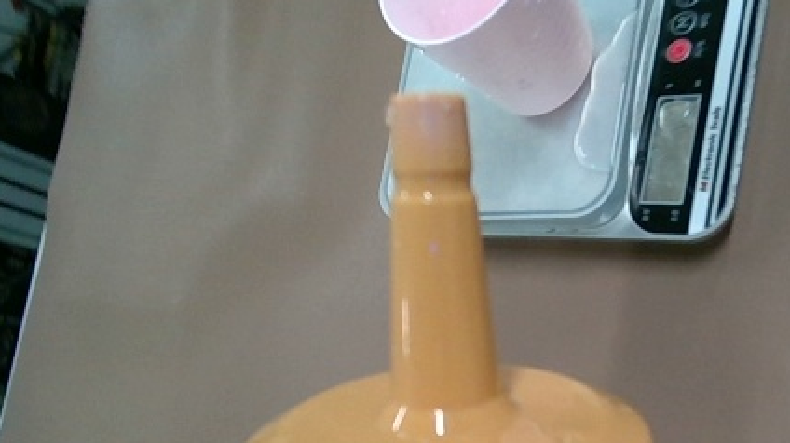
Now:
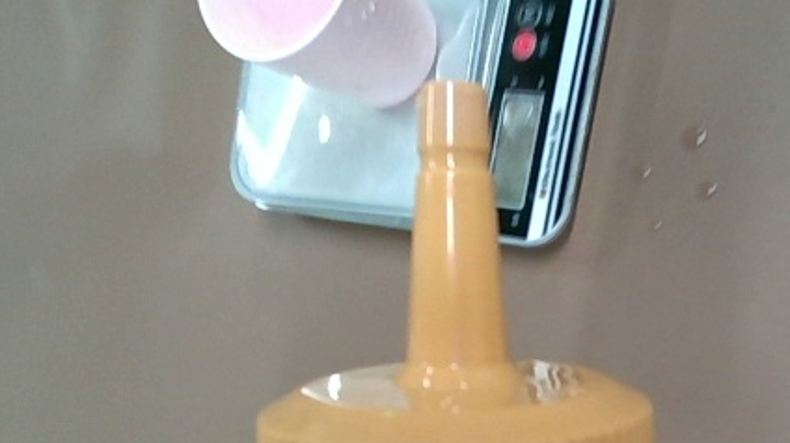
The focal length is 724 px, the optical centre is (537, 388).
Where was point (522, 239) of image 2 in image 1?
[682, 233]
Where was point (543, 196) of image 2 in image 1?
[704, 189]
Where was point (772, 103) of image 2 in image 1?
out of view
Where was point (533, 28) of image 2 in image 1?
[687, 35]
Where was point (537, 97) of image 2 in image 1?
[694, 98]
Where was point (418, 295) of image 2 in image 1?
moved
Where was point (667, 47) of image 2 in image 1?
out of view
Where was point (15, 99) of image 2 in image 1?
[174, 170]
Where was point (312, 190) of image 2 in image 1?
hidden
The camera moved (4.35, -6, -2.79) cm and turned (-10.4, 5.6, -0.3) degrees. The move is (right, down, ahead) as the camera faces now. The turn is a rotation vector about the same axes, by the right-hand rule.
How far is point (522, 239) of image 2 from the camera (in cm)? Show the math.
In image 1: (682, 233)
Lens distortion: small
Without the rotation = (682, 233) rotated by (10.4, -5.6, 0.3) degrees = (617, 92)
Disparity in y = 92 - 239 = -147 px
Pixels from centre = 92 - 388 = -296 px
Depth = (focal length * move down - pixels from centre * move ahead) / disparity = (724 * (-6) - (-296) * (-2.79)) / (-147) = (-4344 - 825.84) / (-147) = -5169.84 / (-147) = 35.2 cm
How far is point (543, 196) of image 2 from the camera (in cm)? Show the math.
In image 1: (704, 189)
Lens distortion: small
Without the rotation = (704, 189) rotated by (10.4, -5.6, 0.3) degrees = (641, 44)
Disparity in y = 44 - 196 = -152 px
Pixels from centre = 44 - 388 = -344 px
Depth = (focal length * move down - pixels from centre * move ahead) / disparity = (724 * (-6) - (-344) * (-2.79)) / (-152) = (-4344 - 959.76) / (-152) = -5303.76 / (-152) = 34.9 cm
